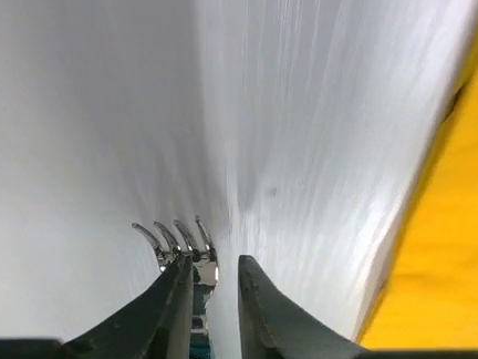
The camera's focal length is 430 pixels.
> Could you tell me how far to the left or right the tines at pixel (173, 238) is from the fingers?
1.6 cm to the left
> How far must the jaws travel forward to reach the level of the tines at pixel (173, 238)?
1.9 cm
